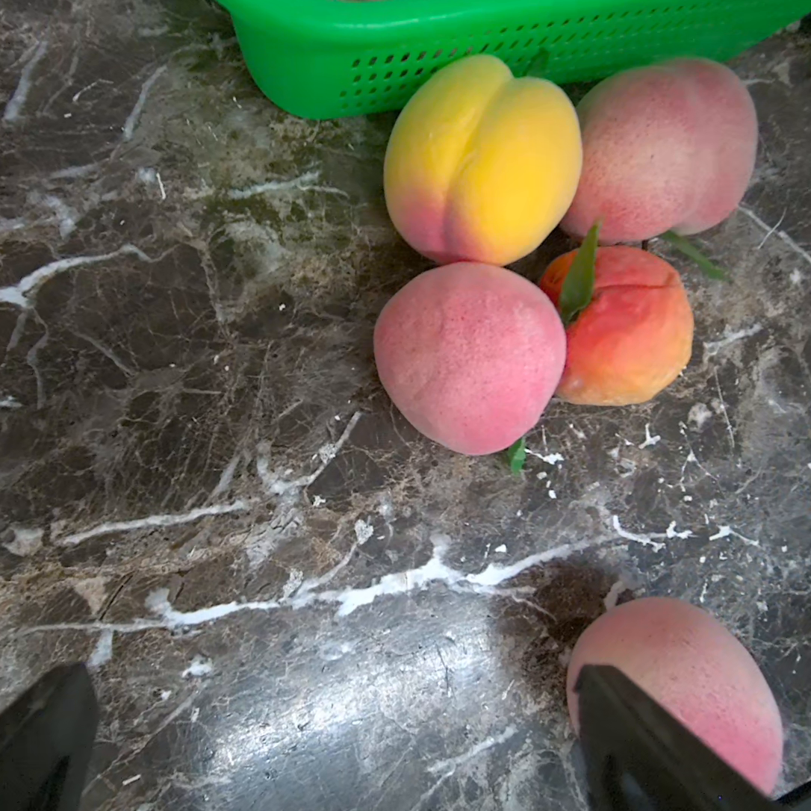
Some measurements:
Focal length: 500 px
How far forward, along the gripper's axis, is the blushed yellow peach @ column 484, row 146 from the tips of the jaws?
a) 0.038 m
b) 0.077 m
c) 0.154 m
c

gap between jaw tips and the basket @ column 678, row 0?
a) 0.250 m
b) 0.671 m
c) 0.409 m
a

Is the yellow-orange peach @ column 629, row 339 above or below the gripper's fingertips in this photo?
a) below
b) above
b

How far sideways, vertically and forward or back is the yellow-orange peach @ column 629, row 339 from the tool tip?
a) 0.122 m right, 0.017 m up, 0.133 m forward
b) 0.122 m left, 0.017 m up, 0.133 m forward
a

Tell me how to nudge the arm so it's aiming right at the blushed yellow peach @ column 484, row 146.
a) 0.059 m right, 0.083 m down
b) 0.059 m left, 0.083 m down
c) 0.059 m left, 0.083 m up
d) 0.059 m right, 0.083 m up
d

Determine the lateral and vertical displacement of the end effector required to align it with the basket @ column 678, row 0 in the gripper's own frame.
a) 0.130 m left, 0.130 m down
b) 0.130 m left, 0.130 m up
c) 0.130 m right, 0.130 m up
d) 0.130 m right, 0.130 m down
c

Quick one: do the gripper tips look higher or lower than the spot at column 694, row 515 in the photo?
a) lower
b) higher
a

